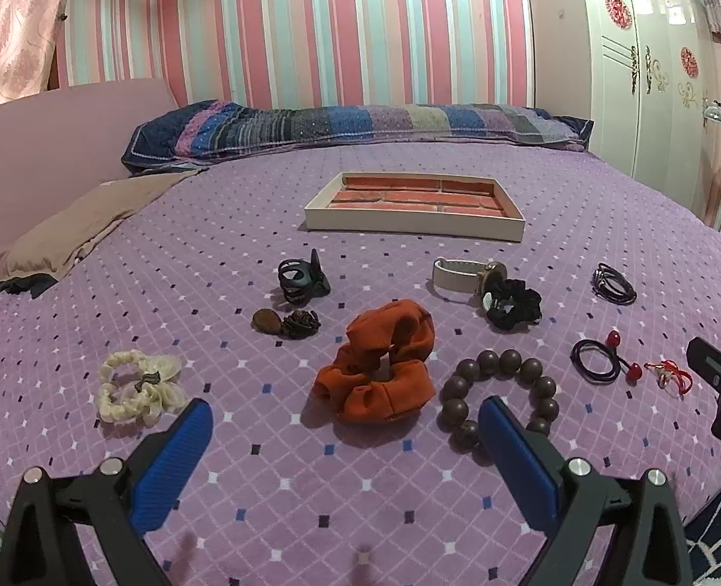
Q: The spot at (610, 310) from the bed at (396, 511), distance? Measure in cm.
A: roughly 31.4 cm
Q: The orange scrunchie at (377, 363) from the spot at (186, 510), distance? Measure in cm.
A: roughly 17.5 cm
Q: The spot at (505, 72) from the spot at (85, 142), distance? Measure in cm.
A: roughly 225.9 cm
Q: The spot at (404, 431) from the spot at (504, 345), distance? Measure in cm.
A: roughly 12.2 cm
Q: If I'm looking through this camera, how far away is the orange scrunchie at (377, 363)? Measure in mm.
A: Somewhere near 229 mm.
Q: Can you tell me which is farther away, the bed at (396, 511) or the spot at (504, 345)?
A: The spot at (504, 345), it's more distant.
